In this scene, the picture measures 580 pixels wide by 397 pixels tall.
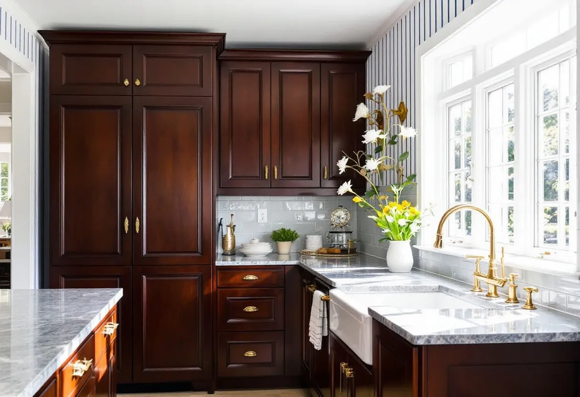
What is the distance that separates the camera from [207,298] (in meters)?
3.75

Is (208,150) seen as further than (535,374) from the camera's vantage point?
Yes

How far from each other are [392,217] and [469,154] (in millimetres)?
536

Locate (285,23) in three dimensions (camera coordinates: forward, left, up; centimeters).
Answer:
(371, 3, 118)

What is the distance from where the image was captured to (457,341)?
1.59 meters

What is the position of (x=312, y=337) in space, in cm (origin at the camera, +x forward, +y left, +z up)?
(300, -12, -76)

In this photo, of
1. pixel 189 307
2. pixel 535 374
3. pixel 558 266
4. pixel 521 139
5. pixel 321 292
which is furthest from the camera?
pixel 189 307

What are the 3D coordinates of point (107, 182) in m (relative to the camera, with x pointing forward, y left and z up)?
(3.71, 1.23, 0.10)

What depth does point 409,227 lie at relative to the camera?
3.03m

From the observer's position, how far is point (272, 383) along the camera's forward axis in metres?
3.86

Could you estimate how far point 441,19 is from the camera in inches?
113

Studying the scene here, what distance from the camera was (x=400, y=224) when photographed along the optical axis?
301cm

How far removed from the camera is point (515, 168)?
249cm

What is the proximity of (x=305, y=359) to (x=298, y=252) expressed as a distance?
39.1 inches

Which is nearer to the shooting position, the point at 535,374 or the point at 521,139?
the point at 535,374

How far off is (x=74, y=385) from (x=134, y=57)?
105 inches

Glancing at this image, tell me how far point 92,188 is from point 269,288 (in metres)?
1.38

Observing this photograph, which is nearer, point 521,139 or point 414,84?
point 521,139

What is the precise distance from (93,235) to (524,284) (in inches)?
107

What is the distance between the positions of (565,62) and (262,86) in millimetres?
2300

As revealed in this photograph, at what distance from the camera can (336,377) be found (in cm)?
269

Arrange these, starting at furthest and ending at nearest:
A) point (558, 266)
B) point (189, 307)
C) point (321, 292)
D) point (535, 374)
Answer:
point (189, 307), point (321, 292), point (558, 266), point (535, 374)

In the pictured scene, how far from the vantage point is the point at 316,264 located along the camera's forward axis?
350 centimetres
